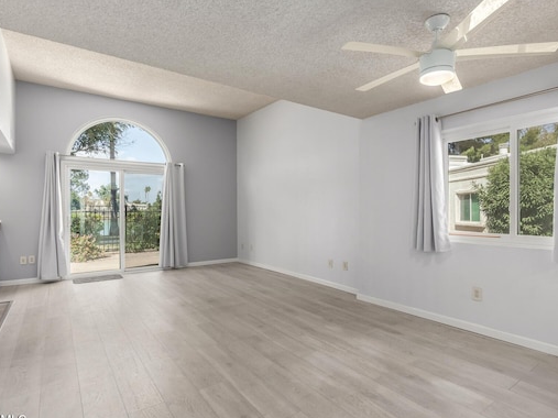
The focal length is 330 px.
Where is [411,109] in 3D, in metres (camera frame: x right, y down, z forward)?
(1.51, -1.14, 3.63)

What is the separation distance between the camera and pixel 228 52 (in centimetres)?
251

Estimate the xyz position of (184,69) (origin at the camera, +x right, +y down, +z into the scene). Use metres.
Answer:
(-0.80, -1.19, 2.85)

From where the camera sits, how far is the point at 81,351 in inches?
113

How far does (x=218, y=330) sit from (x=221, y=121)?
5.17 metres

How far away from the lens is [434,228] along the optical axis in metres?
3.27

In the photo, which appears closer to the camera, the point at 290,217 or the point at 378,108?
the point at 378,108

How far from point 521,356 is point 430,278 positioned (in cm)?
106

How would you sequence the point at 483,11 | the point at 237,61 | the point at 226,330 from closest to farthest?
the point at 483,11 < the point at 237,61 < the point at 226,330

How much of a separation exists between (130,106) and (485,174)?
5.96 m

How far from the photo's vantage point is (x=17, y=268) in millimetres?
5396

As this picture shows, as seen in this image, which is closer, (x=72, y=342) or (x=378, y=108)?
(x=72, y=342)

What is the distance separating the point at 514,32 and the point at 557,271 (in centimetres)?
187

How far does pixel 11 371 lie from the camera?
2538 mm

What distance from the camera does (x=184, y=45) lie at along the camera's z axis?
2435mm

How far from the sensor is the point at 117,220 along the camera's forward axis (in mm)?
6266

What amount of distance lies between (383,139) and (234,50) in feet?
7.27

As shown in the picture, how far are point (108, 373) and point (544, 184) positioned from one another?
3814 millimetres

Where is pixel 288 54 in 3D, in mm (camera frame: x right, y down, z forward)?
(82, -1188, 2500)

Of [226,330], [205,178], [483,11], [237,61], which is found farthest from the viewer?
[205,178]

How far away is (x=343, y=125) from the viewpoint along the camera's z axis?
4782mm

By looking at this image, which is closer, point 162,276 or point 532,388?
point 532,388

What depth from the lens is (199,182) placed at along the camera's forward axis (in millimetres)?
7039
